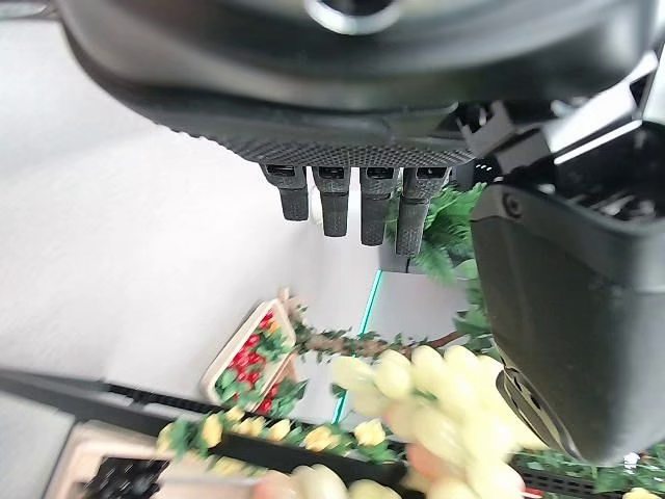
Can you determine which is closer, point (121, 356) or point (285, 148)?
point (285, 148)

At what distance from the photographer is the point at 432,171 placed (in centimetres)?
11.4

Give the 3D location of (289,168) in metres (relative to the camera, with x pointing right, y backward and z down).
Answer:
(-0.023, -0.123, -0.036)

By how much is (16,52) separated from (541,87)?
35.02 inches

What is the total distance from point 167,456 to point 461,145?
1.476 feet

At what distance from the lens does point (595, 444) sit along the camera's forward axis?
6.5 cm

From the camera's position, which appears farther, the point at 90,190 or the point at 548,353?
the point at 90,190

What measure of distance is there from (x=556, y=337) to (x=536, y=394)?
0.019 m

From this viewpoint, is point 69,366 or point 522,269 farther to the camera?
point 69,366

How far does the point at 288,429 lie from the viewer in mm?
382

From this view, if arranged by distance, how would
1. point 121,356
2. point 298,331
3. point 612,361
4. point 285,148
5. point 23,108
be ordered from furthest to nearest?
point 298,331 > point 121,356 > point 23,108 > point 285,148 > point 612,361

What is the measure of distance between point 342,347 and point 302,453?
2.863ft

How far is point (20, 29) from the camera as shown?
553 mm

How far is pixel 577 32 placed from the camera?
0.039 meters

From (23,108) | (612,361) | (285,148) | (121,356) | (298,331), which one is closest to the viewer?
(612,361)

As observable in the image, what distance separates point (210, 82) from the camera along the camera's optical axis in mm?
49

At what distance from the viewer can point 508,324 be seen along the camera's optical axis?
75 mm

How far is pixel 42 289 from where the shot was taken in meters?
0.627

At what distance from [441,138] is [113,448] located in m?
0.460

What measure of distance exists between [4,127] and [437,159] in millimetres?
827

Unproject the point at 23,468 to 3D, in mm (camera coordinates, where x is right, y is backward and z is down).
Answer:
(-625, -586, 400)

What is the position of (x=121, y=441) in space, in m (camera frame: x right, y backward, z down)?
(-0.261, -0.361, 0.207)

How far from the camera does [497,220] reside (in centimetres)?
6.5
